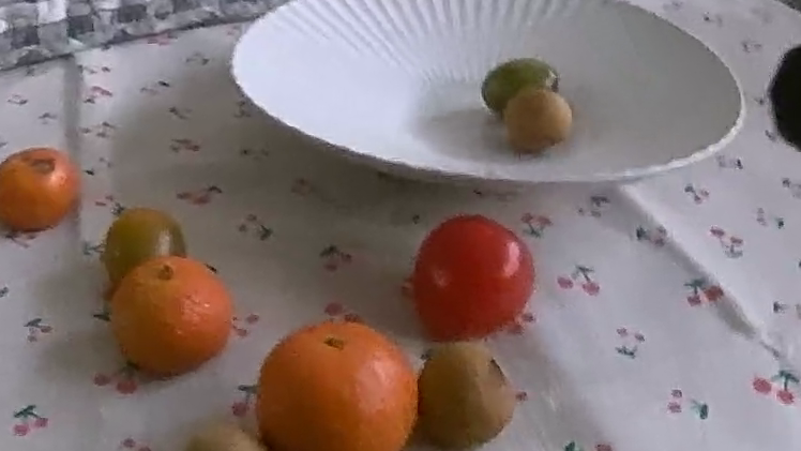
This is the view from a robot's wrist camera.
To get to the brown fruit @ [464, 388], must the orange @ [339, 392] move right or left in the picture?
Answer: right
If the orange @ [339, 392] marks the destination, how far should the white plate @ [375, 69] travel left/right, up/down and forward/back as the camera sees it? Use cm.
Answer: left: 1cm, down: 14cm, back: 17cm
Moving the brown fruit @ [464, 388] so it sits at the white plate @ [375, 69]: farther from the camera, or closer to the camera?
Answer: farther
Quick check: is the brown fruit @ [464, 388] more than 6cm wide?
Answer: nope
